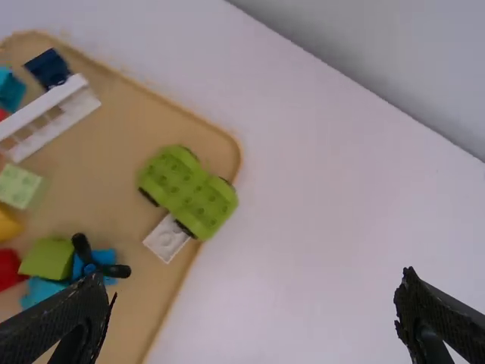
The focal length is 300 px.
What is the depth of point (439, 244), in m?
0.376
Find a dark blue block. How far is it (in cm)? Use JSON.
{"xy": [49, 68], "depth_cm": 27.3}
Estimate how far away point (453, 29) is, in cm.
28.9
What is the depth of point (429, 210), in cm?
38.1
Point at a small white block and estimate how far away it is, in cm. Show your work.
Location: (166, 238)
Opposite edges: (154, 227), (179, 250)
Apparent span = sqrt((179 - 154)^2 + (250 - 227)^2) = 34 px
Actual span ≈ 3.3 cm
Depth = focal length * actual span / apparent span = 300 * 3.3 / 34 = 29.1 cm
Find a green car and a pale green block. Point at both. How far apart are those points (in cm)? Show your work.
Green car: at (188, 191), depth ≈ 28.5 cm
Pale green block: at (19, 186), depth ≈ 25.9 cm
Gap in the image plane ≈ 14.5 cm
Depth gap = 28.5 - 25.9 = 2.6 cm
Distance = sqrt(gap in the image plane^2 + depth gap^2) = sqrt(14.5^2 + 2.6^2) = 14.7 cm
